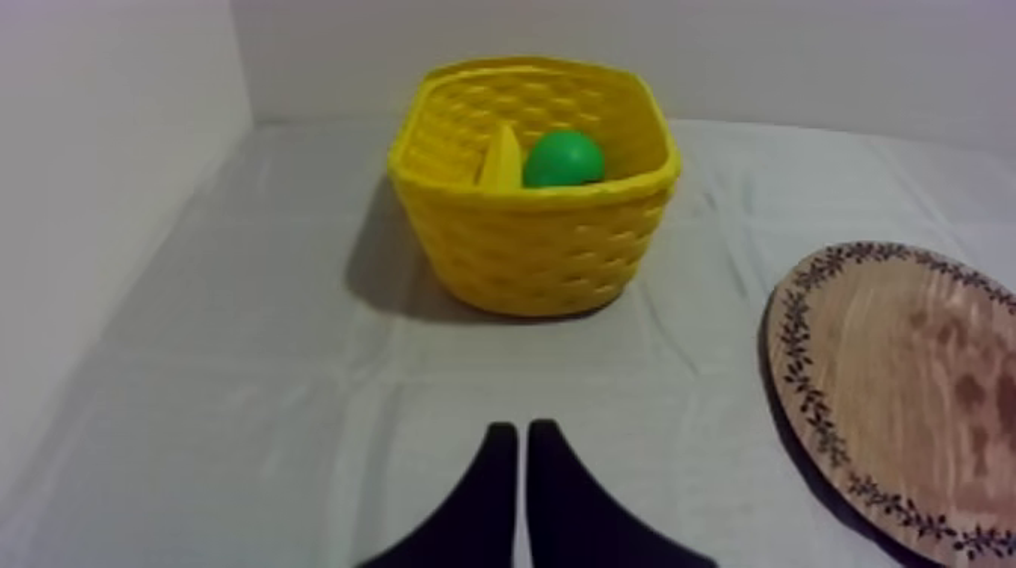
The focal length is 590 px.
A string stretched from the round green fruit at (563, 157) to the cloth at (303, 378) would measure 258mm.
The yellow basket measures 174mm across.
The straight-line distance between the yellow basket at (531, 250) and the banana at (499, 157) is 165mm.
